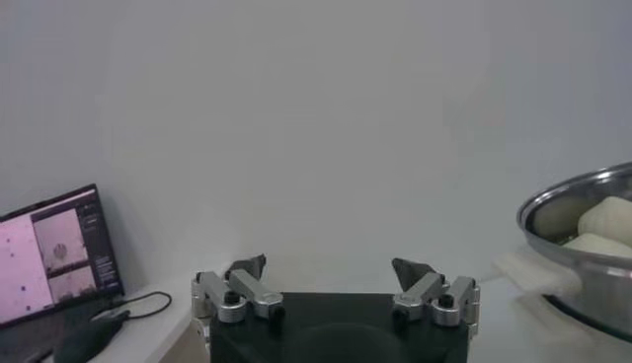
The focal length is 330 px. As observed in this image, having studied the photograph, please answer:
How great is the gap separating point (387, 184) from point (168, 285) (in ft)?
1.649

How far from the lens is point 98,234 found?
69.8 centimetres

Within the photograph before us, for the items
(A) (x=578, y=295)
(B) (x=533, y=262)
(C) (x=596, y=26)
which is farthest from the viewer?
(C) (x=596, y=26)

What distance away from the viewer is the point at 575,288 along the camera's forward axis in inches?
11.41

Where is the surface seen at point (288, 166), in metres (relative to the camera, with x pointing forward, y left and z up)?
(0.679, 0.060, 0.035)

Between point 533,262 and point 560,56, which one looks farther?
point 560,56

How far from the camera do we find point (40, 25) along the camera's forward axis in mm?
692

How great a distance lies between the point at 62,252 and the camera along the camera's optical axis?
0.709 metres

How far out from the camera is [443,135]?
0.641 meters

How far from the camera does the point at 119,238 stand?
2.411 ft

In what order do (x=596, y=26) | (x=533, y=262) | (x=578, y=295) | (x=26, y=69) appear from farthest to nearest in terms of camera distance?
(x=26, y=69), (x=596, y=26), (x=533, y=262), (x=578, y=295)

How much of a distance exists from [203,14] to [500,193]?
0.701 m

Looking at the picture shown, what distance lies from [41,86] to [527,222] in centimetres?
95.7

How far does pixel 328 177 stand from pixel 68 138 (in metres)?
0.586

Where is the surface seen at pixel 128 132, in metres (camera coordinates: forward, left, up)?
(0.703, 0.411, 0.109)

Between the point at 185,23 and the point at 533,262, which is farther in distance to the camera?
the point at 185,23

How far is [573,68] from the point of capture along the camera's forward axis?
595mm

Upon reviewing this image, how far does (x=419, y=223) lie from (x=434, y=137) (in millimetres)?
176

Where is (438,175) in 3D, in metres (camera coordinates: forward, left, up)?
(0.652, -0.244, 0.016)

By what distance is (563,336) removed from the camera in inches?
12.18

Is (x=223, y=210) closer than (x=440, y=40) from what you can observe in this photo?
No

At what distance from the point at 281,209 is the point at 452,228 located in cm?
35.5

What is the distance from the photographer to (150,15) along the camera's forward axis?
2.196 feet
